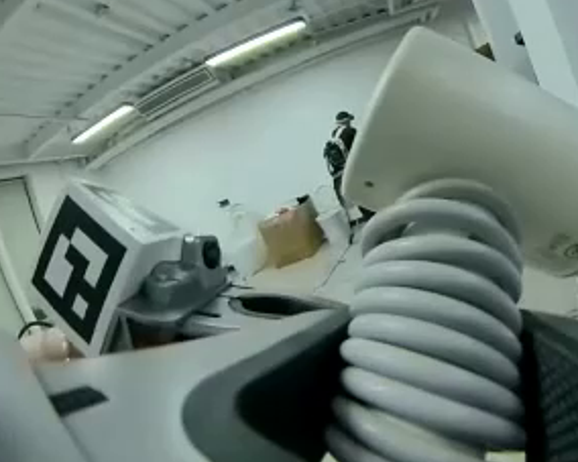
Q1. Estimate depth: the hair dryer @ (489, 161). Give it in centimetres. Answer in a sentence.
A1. The distance from the camera to the hair dryer @ (489, 161) is 7.8 centimetres.

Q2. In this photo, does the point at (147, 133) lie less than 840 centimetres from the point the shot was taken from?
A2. Yes

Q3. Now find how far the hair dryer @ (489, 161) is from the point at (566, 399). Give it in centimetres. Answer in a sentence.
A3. The actual distance between the point at (566, 399) and the hair dryer @ (489, 161) is close to 7.2 centimetres.

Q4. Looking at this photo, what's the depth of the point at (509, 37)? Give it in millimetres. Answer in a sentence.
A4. From where the picture was taken, the point at (509, 37) is about 1186 millimetres away.

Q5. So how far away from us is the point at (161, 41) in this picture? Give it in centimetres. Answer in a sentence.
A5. From where the picture was taken, the point at (161, 41) is about 315.8 centimetres away.

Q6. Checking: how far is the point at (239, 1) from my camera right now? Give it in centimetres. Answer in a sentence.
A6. The distance from the camera to the point at (239, 1) is 276.9 centimetres.

